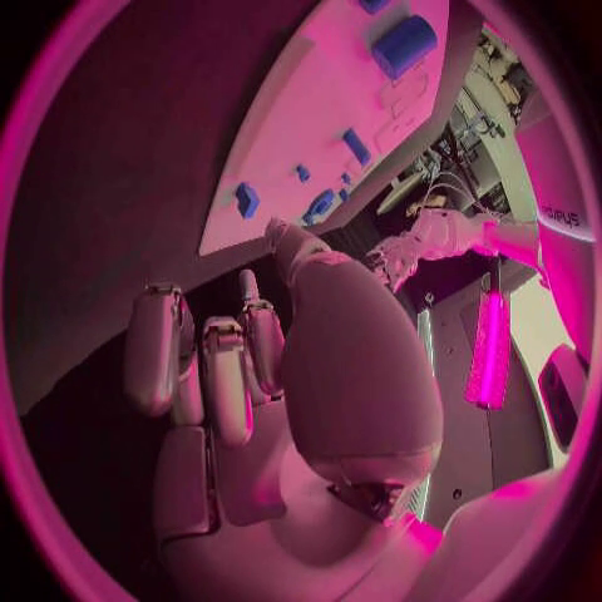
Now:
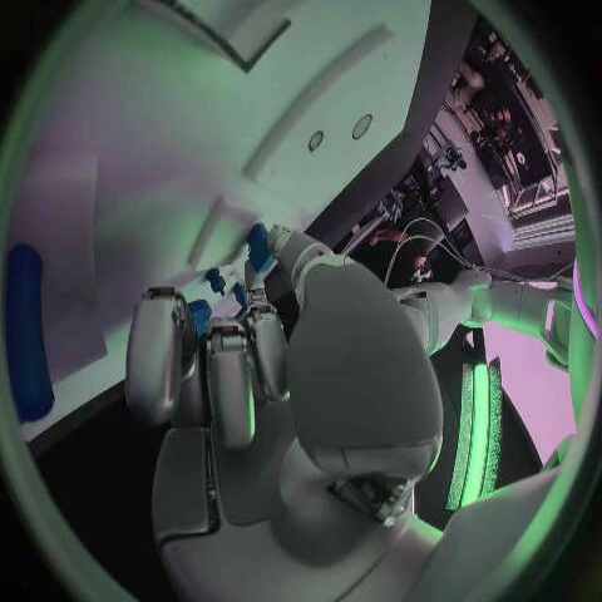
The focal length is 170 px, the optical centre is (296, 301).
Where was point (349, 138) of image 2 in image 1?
[404, 126]
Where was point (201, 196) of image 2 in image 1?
[365, 140]
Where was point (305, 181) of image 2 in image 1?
[387, 141]
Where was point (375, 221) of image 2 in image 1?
[414, 177]
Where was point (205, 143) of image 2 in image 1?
[374, 127]
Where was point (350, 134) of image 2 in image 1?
[405, 125]
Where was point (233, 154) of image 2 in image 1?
[376, 131]
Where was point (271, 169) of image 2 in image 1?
[381, 137]
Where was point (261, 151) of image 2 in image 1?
[381, 131]
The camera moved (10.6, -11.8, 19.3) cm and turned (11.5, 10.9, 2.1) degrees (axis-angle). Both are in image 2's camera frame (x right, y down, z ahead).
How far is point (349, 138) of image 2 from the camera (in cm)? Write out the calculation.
Same point in image 1: (404, 126)
Lens distortion: too large to triangulate
Estimated depth ~ 10.7 cm
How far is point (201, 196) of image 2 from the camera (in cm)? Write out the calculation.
Same point in image 1: (365, 140)
Lens distortion: too large to triangulate
Estimated depth ~ 7.2 cm
